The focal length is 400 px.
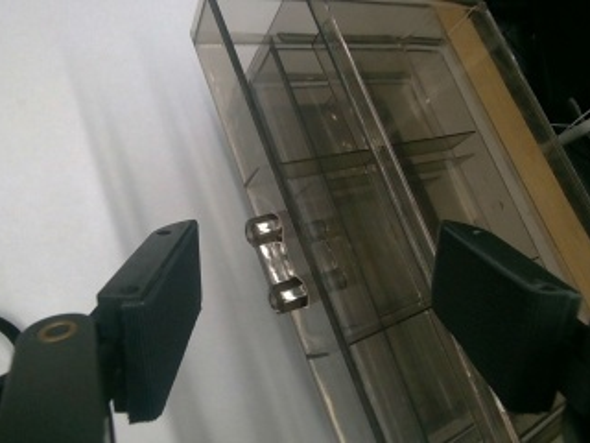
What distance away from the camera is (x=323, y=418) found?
216 mm

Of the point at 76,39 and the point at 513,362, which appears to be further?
the point at 76,39

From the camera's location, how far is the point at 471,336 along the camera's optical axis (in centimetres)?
8.6

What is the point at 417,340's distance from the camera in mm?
159

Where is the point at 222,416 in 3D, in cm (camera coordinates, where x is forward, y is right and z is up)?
(19.5, -3.6, -9.5)

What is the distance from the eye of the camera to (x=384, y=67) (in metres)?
0.24

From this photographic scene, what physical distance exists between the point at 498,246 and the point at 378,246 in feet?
0.27

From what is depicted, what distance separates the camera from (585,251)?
8.39 inches

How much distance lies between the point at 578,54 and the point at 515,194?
5.578 feet

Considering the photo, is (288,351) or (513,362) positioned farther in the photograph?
(288,351)

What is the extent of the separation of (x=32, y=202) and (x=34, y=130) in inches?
1.61

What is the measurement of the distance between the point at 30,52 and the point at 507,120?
274mm

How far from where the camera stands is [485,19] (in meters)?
0.23

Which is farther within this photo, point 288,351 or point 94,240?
point 288,351

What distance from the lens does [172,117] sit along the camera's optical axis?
242mm

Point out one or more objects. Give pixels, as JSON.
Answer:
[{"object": "clear drawer handle", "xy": [275, 264]}]

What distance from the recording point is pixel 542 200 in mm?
226

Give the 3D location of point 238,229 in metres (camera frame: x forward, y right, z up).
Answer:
(0.234, -0.033, -0.005)
